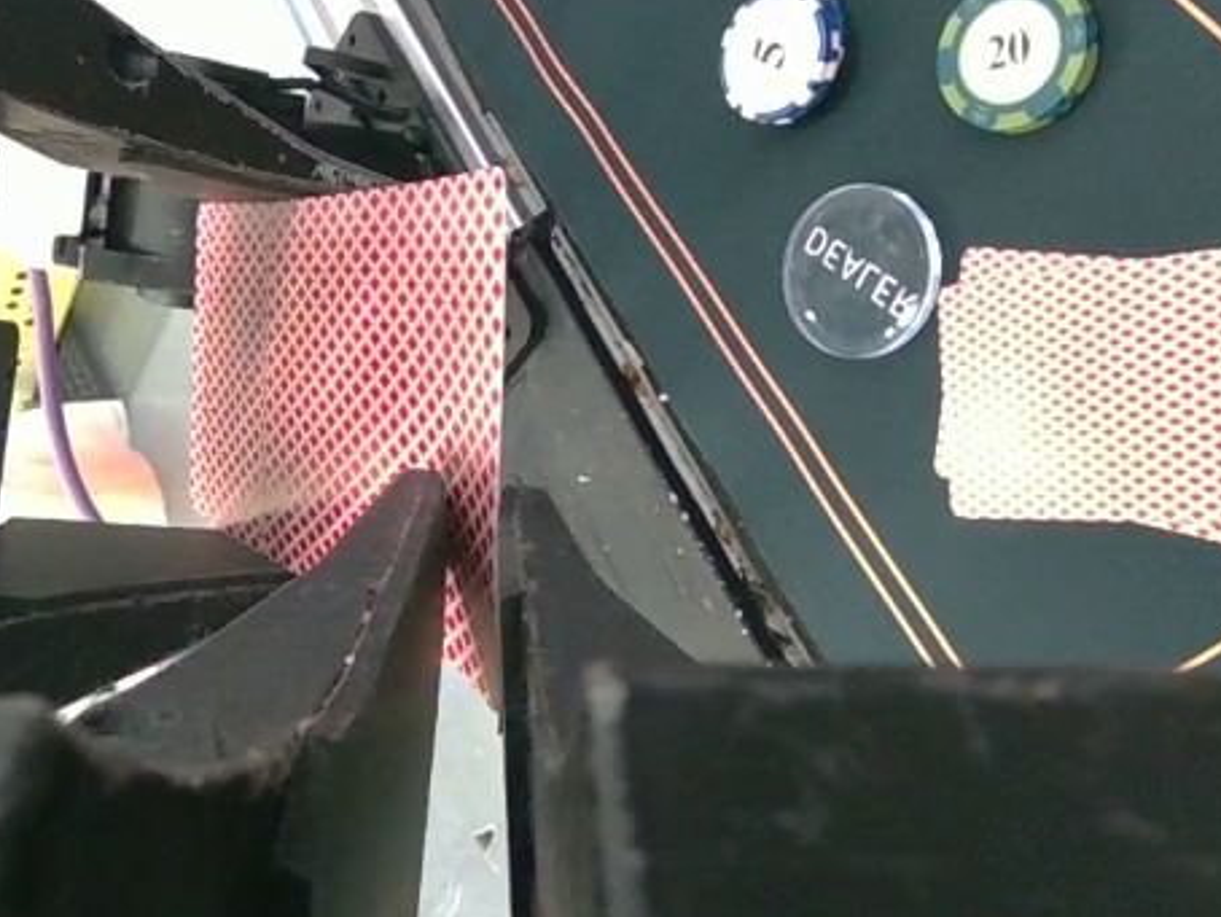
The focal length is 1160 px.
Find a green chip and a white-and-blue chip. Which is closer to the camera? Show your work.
Green chip: at (1023, 28), depth ≈ 29.1 cm
White-and-blue chip: at (783, 36), depth ≈ 34.2 cm
Depths: 29.1 < 34.2
Closer to the camera: green chip
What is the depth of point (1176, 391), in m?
0.269
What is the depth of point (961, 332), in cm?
31.2
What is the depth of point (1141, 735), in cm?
3.3
